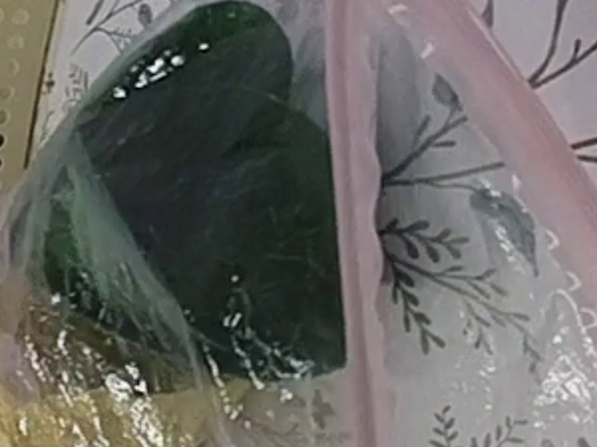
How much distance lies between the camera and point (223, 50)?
0.585 feet

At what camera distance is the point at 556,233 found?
0.16 meters

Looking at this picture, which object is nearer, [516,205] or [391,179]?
[516,205]

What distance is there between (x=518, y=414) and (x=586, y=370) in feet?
0.08

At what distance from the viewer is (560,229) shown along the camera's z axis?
15.8 centimetres

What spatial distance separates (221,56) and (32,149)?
0.854ft

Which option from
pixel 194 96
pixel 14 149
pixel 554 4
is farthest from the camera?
pixel 14 149

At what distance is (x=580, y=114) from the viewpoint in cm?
15.4

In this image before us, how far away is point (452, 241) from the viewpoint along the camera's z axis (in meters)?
0.18

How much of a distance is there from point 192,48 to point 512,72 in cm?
8.5

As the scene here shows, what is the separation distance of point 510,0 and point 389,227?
0.07m

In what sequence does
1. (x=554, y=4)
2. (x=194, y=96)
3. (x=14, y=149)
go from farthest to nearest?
(x=14, y=149) → (x=194, y=96) → (x=554, y=4)

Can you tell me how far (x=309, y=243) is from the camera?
16.8 cm

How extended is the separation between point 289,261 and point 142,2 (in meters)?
0.19

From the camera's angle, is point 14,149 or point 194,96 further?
point 14,149

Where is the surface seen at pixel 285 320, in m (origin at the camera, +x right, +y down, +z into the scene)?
(-0.003, 0.024, 0.168)

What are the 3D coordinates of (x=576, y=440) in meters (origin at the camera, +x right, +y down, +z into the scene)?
(0.070, 0.054, 0.156)

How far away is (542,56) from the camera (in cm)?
16.0

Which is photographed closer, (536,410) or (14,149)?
(536,410)

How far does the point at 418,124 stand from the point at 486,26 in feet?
0.11

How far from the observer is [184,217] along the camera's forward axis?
0.17 metres

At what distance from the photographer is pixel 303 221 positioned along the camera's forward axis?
16.8 centimetres

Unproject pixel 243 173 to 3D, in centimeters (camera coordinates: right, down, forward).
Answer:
(-1.4, -1.3, 17.2)
